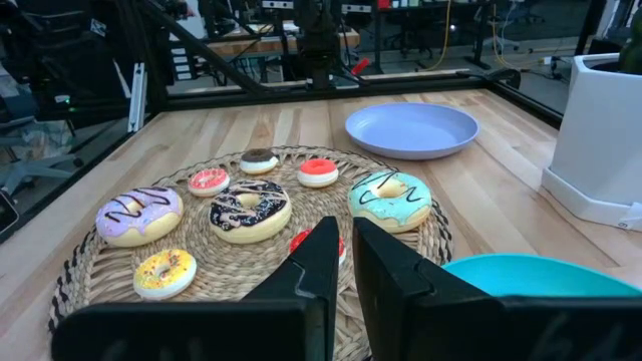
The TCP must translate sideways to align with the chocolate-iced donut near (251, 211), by 7 centimeters left.
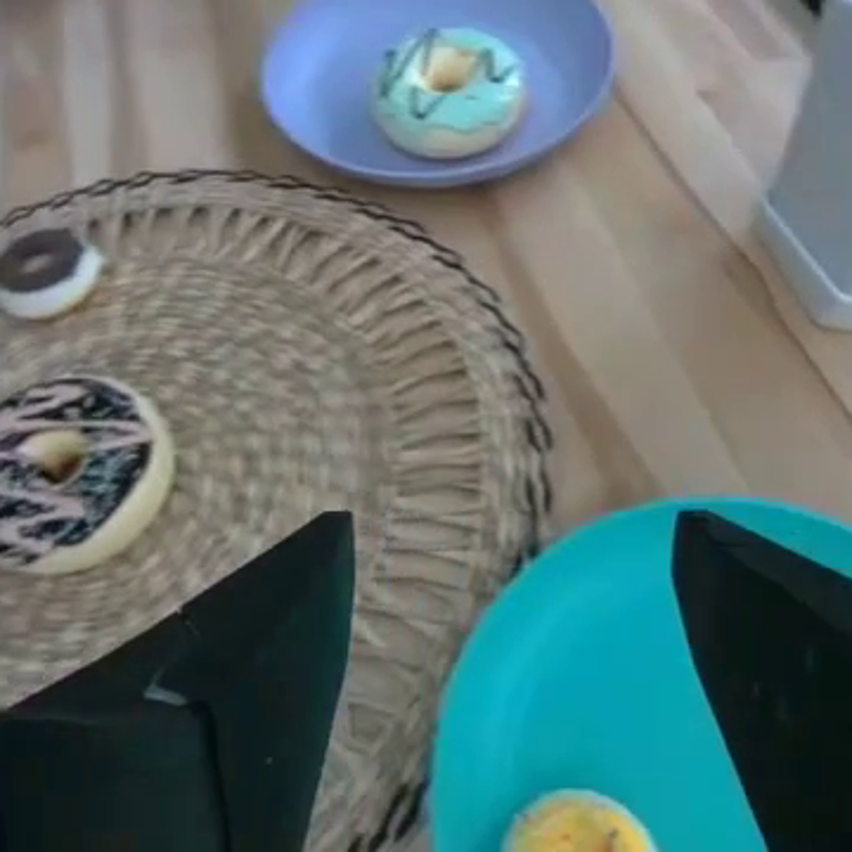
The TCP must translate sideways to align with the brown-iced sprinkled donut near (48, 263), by 21 centimeters left.
